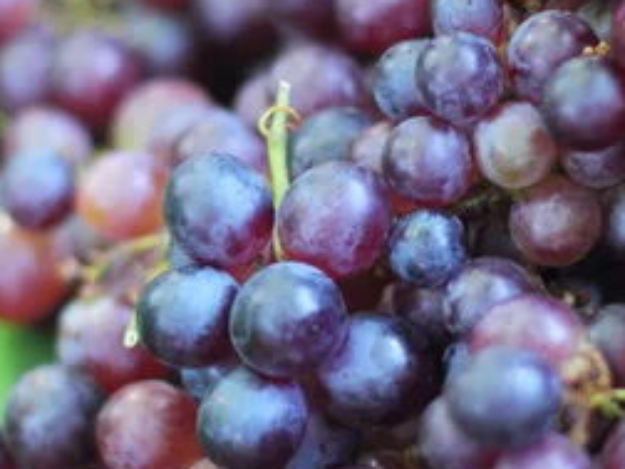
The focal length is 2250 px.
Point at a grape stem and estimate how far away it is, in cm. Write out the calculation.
Location: (279, 147)
Edge pixels: (276, 254), (281, 80)
Apparent size = √((281 - 276)² + (254 - 80)²) = 174 px
Real size ≈ 2.4 cm
Distance from the camera = focal length × real size / apparent size = 2250 × 2.4 / 174 = 31.0 cm
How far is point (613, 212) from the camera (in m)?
0.293
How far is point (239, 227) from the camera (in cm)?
29.2
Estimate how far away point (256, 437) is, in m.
0.284
